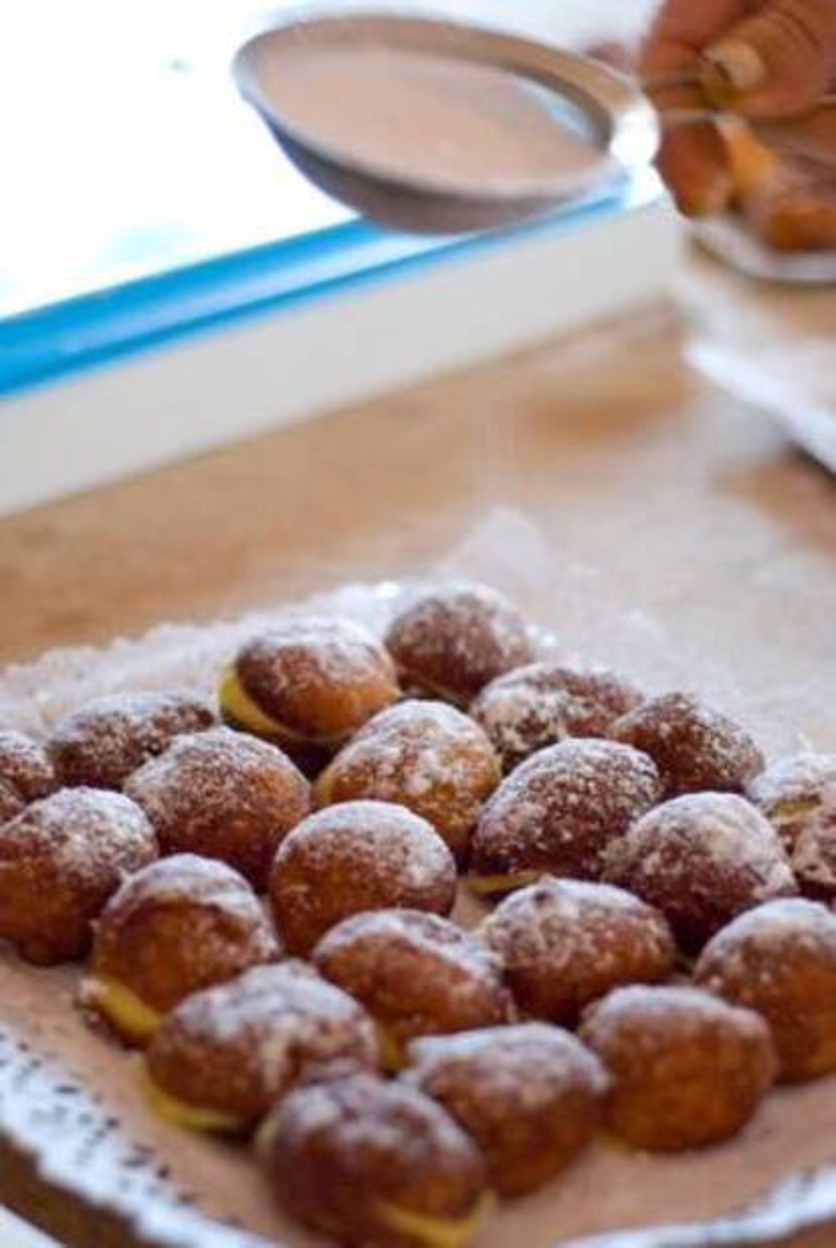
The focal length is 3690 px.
> which is nearer, the metal rim of strainer at pixel (475, 47) or the powdered sugar dusted doughnut at pixel (251, 1045)
The powdered sugar dusted doughnut sits closer.
> What's the distance to the spot at pixel (616, 237) from the camera position?
133.3 centimeters.
> For this image, determine the depth of the spot at pixel (241, 913).
Maybe 89.8 centimeters.
> what is distance of the spot at pixel (303, 45) to the camera
102.6 centimeters, roughly.
